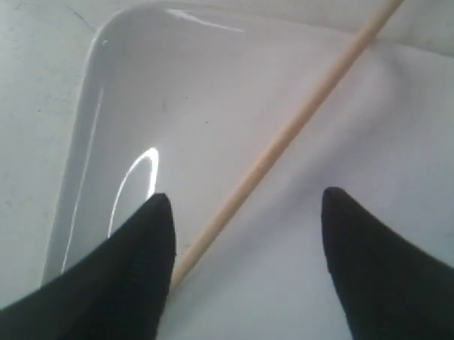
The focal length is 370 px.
(1) If we only count the gripper's forward direction, how far is the plate at pixel (226, 92) from the fingertips?
A) 28 centimeters
B) 10 centimeters
C) 6 centimeters
D) 16 centimeters
Solution: B
(2) What translation, sideways and vertical only, points the jaws at the plate at pixel (226, 92)?
A) left: 1 centimeter; down: 3 centimeters
B) left: 1 centimeter; up: 3 centimeters
Solution: B
